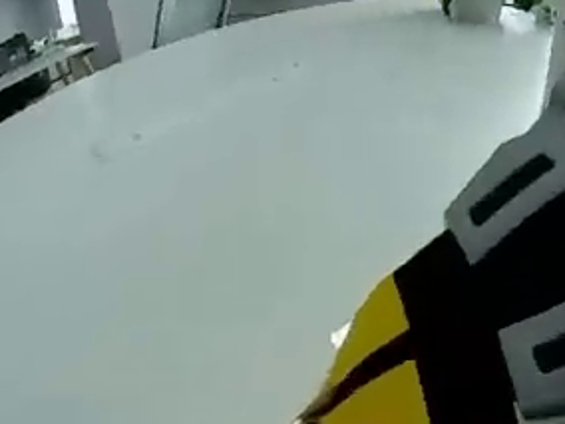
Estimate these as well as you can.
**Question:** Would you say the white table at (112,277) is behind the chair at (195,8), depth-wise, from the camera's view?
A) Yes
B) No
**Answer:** B)

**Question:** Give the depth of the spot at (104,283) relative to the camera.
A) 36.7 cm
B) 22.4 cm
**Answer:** B)

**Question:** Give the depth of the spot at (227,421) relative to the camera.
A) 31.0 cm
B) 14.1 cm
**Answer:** B)

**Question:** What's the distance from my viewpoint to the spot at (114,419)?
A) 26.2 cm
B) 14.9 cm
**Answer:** B)

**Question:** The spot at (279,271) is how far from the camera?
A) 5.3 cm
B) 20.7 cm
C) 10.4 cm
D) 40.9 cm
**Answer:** B)

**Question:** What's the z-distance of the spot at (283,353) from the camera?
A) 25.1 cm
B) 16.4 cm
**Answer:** B)

